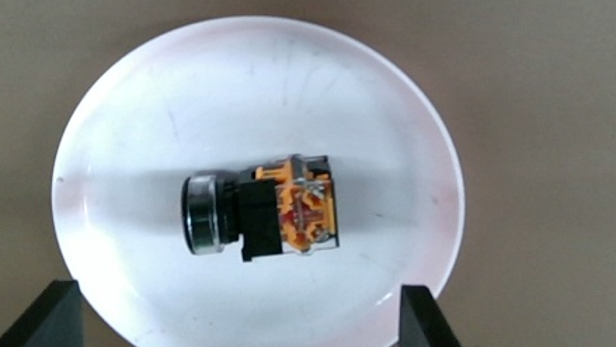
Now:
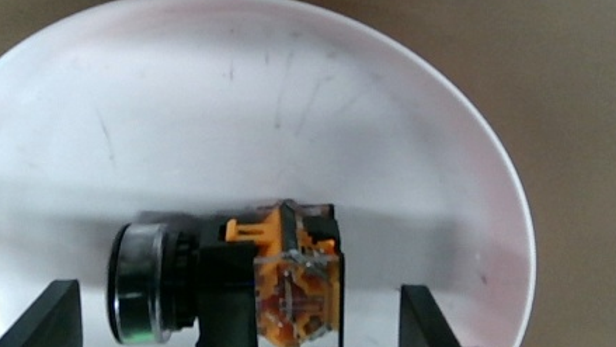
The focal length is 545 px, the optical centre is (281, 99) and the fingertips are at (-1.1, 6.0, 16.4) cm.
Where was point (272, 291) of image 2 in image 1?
[289, 208]
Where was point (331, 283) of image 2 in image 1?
[327, 199]
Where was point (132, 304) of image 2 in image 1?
[200, 226]
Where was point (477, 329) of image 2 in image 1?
[432, 232]
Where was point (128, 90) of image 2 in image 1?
[184, 87]
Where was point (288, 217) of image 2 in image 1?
[296, 163]
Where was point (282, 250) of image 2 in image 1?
[293, 180]
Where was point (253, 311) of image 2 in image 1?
[277, 224]
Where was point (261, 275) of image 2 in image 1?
[280, 197]
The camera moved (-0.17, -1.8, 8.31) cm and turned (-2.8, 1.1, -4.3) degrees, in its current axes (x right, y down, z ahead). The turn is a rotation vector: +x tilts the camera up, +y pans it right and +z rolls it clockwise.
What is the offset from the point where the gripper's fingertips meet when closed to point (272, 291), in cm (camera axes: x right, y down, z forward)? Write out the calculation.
Same point in image 1: (289, 208)
Lens distortion: small
Without the rotation = (289, 208) rotated by (2.8, -1.1, 4.3) degrees = (271, 180)
Shift in y = 180 − 291 = -111 px
Pixels from centre = 180 − 99 = 81 px
Depth = (focal length × move down − pixels from centre × move ahead) ÷ shift = (545 × (-1.8) − 81 × 8.31) ÷ (-111) = (-981 − 673.11) ÷ (-111) = -1654.11 ÷ (-111) = 14.9 cm
Right of the camera = (x − centre x) × depth ÷ focal length = (272 − 281) × 14.9 ÷ 545 = -0.2 cm
Down from the camera = (y − centre y) × depth ÷ focal length = (291 − 99) × 14.9 ÷ 545 = 5.2 cm
Offset = (right, down, depth) − fingertips = (-0.2, 5.2, 14.9) − (-1.1, 6.0, 16.4) = (0.9, -0.8, -1.5) cm
Between the fingers? yes
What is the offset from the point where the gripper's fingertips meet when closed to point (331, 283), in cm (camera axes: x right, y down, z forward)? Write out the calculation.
Same point in image 1: (327, 199)
Lens distortion: small
Without the rotation = (327, 199) rotated by (2.8, -1.1, 4.3) degrees = (310, 174)
Shift in y = 174 − 283 = -109 px
Pixels from centre = 174 − 99 = 75 px
Depth = (focal length × move down − pixels from centre × move ahead) ÷ shift = (545 × (-1.8) − 75 × 8.31) ÷ (-109) = (-981 − 623.25) ÷ (-109) = -1604.25 ÷ (-109) = 14.7 cm
Right of the camera = (x − centre x) × depth ÷ focal length = (331 − 281) × 14.7 ÷ 545 = 1.3 cm
Down from the camera = (y − centre y) × depth ÷ focal length = (283 − 99) × 14.7 ÷ 545 = 5.0 cm
Offset = (right, down, depth) − fingertips = (1.3, 5.0, 14.7) − (-1.1, 6.0, 16.4) = (2.4, -1.0, -1.7) cm
Between the fingers? maybe
